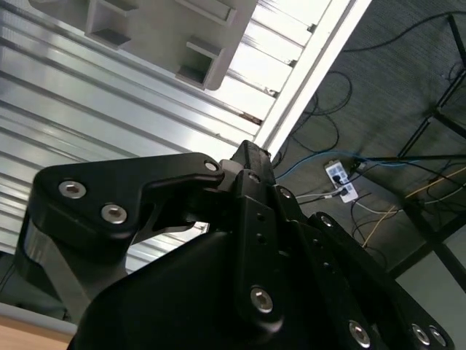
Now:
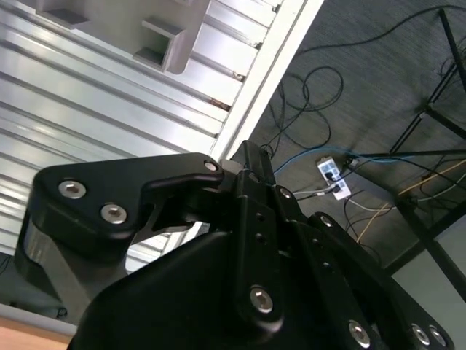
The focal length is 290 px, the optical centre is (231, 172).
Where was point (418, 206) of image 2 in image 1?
[425, 209]
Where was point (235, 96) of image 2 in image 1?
[268, 111]
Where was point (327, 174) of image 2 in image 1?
[334, 177]
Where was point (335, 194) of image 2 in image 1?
[342, 197]
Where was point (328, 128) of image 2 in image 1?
[336, 132]
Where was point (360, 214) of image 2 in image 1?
[367, 217]
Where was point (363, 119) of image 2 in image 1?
[371, 123]
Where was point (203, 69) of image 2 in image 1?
[237, 85]
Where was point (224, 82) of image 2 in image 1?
[257, 97]
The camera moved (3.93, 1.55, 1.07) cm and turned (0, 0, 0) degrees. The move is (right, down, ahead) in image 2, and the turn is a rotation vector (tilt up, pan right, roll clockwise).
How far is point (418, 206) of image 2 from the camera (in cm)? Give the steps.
In image 1: (425, 209)
Lens distortion: small
Without the rotation = (425, 209) rotated by (0, 0, 0) degrees = (425, 209)
Parallax in x = 425 - 418 = 7 px, too small to triangulate
Depth ≈ 138.5 cm
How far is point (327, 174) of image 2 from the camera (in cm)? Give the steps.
In image 1: (334, 177)
Lens distortion: small
Without the rotation = (334, 177) rotated by (0, 0, 0) degrees = (334, 177)
Parallax in x = 334 - 327 = 7 px, too small to triangulate
Depth ≈ 132.9 cm
